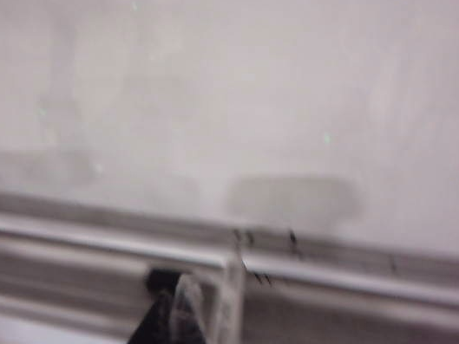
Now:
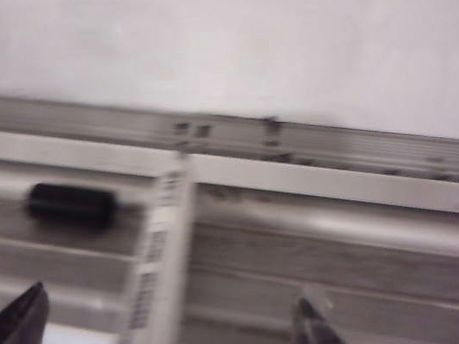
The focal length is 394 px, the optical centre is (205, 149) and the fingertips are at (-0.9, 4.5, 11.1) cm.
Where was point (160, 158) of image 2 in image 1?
[223, 250]
